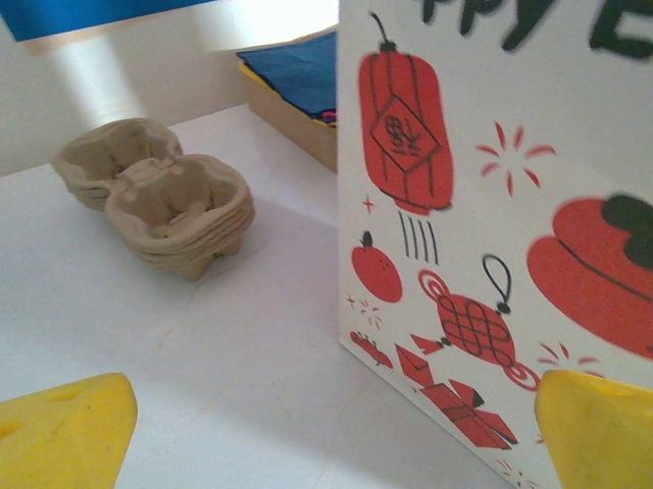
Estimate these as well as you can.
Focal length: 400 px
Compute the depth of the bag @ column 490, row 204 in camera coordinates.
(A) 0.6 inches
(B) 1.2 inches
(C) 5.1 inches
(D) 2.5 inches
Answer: (C)
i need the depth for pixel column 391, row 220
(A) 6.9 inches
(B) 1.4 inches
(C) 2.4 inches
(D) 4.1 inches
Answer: (A)
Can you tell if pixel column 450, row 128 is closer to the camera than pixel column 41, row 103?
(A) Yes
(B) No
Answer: (A)
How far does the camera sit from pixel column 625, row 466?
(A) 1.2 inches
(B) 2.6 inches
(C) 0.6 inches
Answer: (B)
